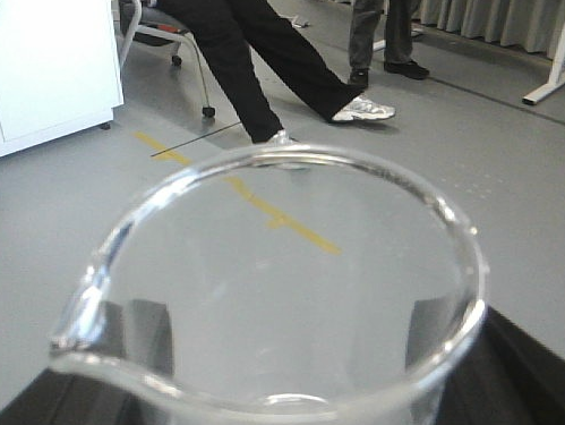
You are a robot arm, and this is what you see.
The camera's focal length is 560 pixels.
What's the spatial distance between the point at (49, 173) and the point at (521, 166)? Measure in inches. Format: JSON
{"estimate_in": 73.8}
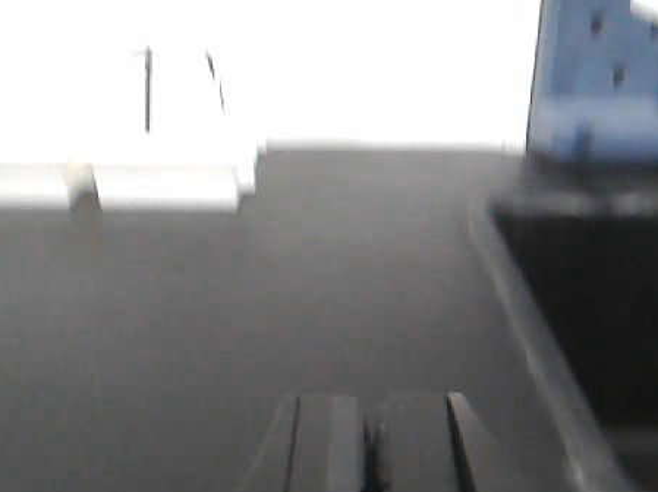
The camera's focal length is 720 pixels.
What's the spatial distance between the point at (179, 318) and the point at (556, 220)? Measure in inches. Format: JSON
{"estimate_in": 15.3}
